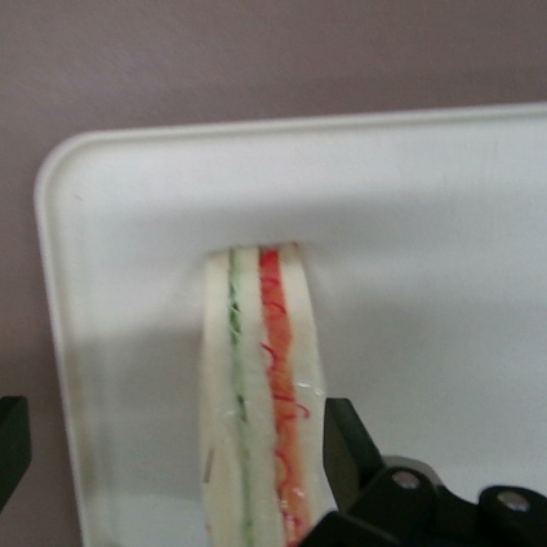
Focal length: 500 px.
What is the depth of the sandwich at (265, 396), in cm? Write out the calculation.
Physical size ≈ 5.6 cm
Edge pixels: (199, 403), (324, 391)
Size in the image = √((324 − 199)² + (403 − 391)²) = 126 px
Distance from the camera = focal length × physical size / size in the image = 500 × 5.6 / 126 = 22.2 cm
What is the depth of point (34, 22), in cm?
24.3
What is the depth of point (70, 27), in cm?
24.4
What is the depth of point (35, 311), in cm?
27.1
